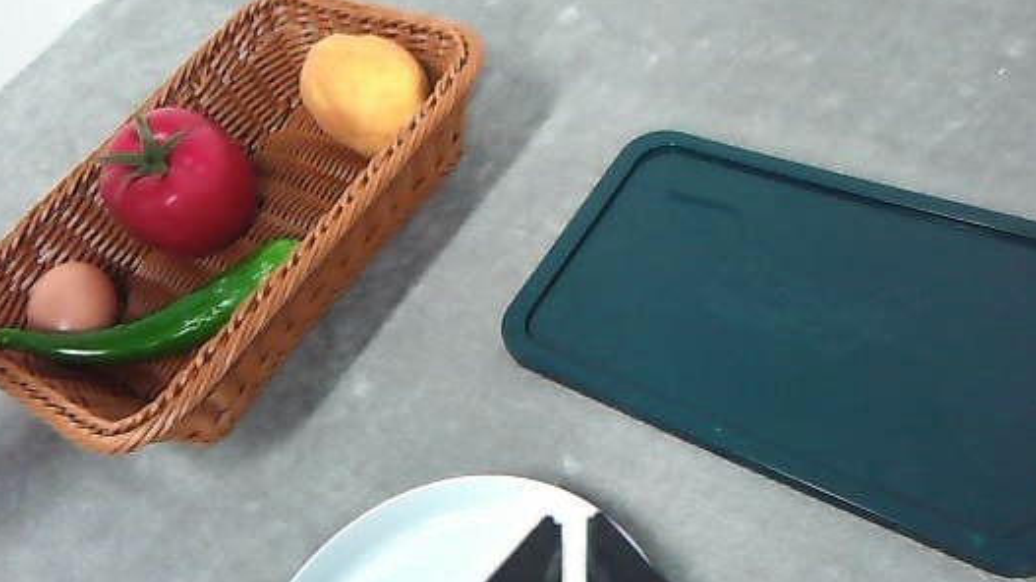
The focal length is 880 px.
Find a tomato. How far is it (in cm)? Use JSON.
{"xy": [177, 181], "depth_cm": 48.8}
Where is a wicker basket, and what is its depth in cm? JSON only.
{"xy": [390, 177], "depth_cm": 45.4}
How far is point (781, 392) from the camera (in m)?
0.39
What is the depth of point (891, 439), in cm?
36.7
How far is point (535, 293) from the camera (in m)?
0.45
